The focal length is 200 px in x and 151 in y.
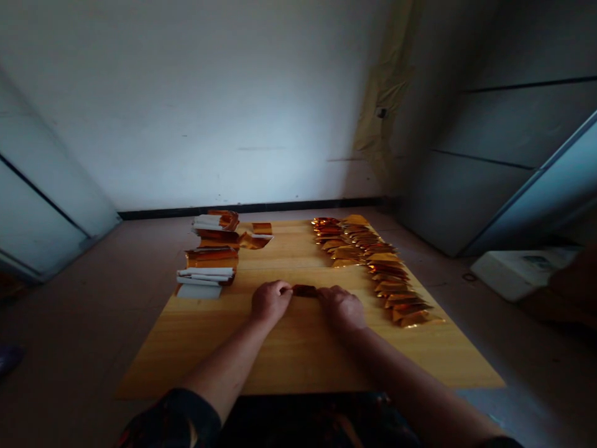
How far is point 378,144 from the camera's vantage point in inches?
58.63

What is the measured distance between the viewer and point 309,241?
64.1 centimetres

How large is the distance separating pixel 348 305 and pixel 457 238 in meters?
1.18

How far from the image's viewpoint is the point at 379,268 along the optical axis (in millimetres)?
543

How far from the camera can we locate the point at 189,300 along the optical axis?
0.44 m

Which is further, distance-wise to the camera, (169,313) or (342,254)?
(342,254)

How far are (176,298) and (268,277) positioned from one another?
0.23m

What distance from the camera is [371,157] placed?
156.0 centimetres

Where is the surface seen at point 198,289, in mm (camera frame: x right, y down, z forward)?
(-239, 207, 451)

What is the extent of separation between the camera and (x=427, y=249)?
1.39m

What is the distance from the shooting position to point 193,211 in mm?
1855

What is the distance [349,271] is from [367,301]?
0.343 feet

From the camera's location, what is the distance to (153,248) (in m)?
1.75

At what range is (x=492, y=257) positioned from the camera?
1105 millimetres

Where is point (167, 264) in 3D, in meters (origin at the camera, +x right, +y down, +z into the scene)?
(-1.225, 0.503, 1.748)

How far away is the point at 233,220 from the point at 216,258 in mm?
215

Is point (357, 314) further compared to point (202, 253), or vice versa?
point (202, 253)

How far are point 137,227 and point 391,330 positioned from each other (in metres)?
2.16

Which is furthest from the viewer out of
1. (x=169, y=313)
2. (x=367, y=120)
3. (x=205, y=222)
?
(x=367, y=120)

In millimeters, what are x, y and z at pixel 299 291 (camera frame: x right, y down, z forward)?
(1, 202, 449)

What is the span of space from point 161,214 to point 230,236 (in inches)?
64.25

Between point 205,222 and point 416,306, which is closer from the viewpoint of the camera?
point 416,306

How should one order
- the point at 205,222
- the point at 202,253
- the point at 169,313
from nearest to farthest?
the point at 169,313 → the point at 202,253 → the point at 205,222
